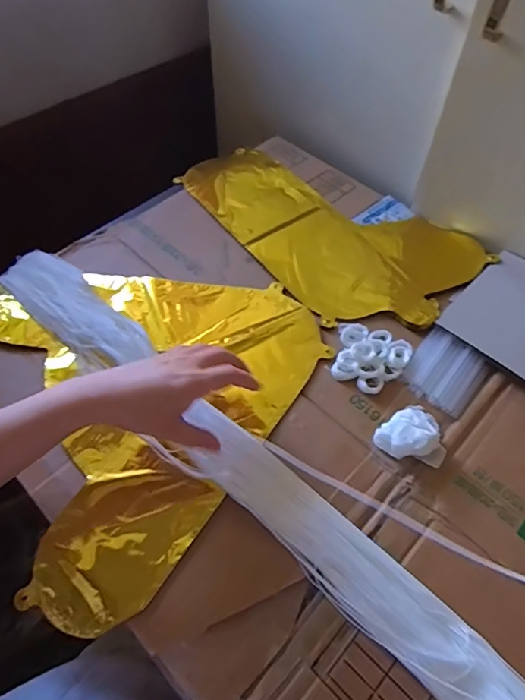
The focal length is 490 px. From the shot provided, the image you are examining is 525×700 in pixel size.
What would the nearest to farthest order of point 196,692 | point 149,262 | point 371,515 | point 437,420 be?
point 196,692 → point 371,515 → point 437,420 → point 149,262

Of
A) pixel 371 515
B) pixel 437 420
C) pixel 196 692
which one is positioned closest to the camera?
pixel 196 692

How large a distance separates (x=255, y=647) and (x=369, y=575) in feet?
0.349

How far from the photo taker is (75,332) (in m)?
0.526

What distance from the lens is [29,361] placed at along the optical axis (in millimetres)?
534

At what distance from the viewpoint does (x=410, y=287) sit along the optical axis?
0.585m

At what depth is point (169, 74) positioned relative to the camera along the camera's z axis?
1035mm

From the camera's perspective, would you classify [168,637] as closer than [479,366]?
Yes

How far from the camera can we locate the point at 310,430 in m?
0.480

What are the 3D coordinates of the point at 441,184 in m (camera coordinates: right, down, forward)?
(0.233, -0.217, 0.638)

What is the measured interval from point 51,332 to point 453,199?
52.5 centimetres

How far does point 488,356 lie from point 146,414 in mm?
369

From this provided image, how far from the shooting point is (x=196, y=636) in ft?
1.271

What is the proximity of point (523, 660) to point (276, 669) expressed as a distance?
18.6 cm

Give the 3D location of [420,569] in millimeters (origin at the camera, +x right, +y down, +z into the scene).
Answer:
(134, 186, 415)

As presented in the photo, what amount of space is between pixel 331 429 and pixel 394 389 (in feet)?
0.275

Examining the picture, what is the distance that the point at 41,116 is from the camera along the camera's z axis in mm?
909

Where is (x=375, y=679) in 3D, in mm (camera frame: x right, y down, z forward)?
(86, 251, 372)

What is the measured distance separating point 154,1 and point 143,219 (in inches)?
26.03

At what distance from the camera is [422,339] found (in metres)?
0.540

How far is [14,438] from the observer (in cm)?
36.3

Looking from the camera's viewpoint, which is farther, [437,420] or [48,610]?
[437,420]

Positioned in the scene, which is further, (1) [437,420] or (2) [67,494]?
(1) [437,420]
